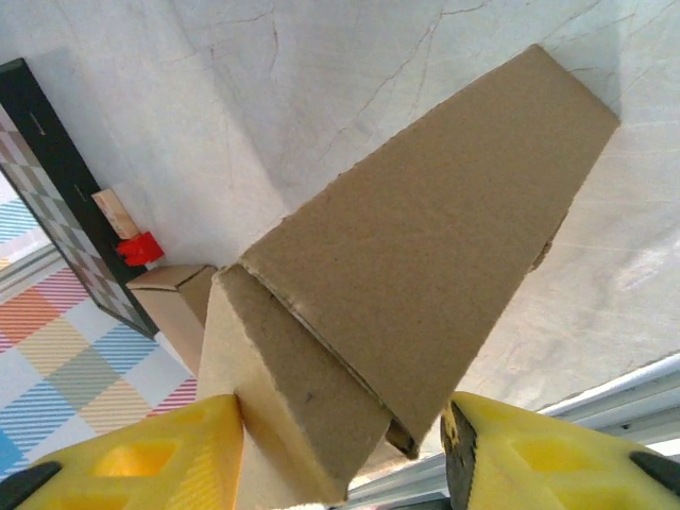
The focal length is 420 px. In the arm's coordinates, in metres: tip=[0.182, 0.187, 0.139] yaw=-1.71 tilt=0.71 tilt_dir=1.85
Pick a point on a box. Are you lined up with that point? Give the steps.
Box: pixel (425, 244)
Where the gripper would land if lowered vertically: (341, 413)
Gap right in the picture ≈ 0.003 m
Gap up in the picture ≈ 0.032 m
Picture right, in the arm's axes = (cos(yaw), sin(yaw)) = (cos(-1.71), sin(-1.71)) = (-0.139, -0.990)
Picture up, in the arm's axes = (-sin(yaw), cos(yaw)) = (0.990, -0.139)
Move = gap right × picture right + gap up × picture up = 0.003 × (-0.139, -0.990) + 0.032 × (0.990, -0.139) = (0.031, -0.007) m
Target = tip + move = (0.182, 0.187) + (0.031, -0.007) = (0.213, 0.180) m
Distance to move = √(0.031² + (-0.007)²) = 0.032 m
Lined up (within 0.02 m)? 0.032 ≥ 0.02, so no
